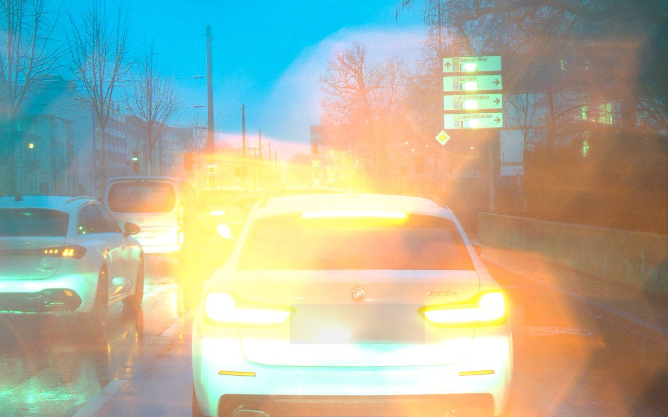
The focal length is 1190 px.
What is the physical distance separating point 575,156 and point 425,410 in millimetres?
23781

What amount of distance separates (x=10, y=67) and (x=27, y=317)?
12.8 m

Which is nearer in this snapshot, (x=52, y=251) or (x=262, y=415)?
(x=262, y=415)

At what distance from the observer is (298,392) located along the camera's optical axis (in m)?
6.06

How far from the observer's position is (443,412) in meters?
6.07

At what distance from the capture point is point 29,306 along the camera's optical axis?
11907 millimetres

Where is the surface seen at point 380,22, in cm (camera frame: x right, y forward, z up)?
(145, 3580, 543)

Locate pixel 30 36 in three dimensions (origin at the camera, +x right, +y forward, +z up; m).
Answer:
(-6.03, 23.83, 3.33)

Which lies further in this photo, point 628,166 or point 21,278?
point 628,166

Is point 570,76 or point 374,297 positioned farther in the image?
point 570,76

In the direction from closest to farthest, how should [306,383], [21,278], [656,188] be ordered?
[306,383]
[21,278]
[656,188]

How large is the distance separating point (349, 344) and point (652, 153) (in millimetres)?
16548

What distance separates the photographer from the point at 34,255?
39.4 feet

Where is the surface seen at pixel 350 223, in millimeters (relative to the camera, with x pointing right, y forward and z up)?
(98, 6199, -103)

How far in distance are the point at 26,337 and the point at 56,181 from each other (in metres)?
1.59

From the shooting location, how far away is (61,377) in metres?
12.0

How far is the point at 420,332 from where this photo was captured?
6172 mm

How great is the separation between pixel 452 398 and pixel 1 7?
772 inches

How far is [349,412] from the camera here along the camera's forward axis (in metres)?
6.08

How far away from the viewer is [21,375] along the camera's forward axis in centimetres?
1189

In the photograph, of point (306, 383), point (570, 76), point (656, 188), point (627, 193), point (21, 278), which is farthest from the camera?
point (570, 76)

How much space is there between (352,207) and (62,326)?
6.37 metres

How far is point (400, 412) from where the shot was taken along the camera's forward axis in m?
6.08
